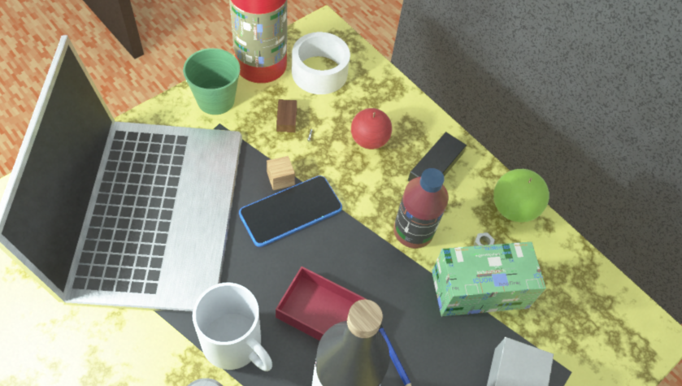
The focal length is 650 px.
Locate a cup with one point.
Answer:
(212,75)

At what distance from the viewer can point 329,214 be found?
967 mm

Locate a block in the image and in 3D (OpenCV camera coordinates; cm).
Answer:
[280, 172], at (-8.9, -3.0, 96.7)

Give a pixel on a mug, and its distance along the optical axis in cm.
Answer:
(229, 323), 87.3 cm

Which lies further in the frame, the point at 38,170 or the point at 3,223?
the point at 38,170

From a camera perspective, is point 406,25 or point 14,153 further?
point 14,153

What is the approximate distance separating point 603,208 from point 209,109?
2.525ft

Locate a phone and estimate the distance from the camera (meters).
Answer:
(289, 210), 0.964 meters

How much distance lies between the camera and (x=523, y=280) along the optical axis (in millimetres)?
862

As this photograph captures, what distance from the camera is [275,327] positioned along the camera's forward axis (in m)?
0.878

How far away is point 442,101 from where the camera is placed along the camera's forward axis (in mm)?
1488

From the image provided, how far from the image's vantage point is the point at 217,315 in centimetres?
86.8

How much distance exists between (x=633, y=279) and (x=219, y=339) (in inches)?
34.14

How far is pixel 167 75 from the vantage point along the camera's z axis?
192.4cm

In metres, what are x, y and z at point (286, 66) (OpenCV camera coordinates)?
(-0.093, -0.217, 1.118)

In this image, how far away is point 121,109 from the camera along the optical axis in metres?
1.848

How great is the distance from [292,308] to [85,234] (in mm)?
309

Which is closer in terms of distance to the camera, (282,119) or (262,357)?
(262,357)

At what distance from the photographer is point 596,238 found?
4.353 feet

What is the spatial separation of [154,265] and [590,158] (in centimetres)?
80.8

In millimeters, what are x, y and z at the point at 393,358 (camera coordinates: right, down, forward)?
(70, 219, 860)
